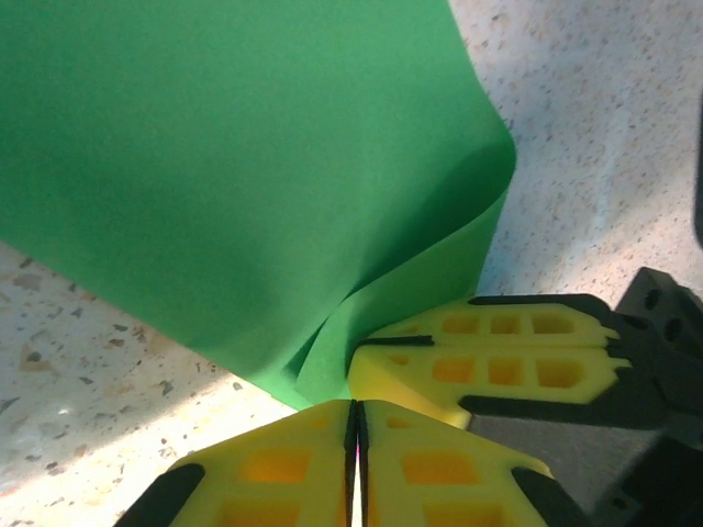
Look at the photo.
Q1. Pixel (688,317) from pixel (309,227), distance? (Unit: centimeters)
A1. 10.3cm

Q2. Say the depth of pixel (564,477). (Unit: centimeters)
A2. 8.8cm

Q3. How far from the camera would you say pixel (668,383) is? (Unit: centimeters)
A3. 8.8cm

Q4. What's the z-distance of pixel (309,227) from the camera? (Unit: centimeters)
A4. 9.9cm

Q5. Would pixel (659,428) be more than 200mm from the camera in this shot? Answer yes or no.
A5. no

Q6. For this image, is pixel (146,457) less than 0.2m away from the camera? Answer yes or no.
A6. yes

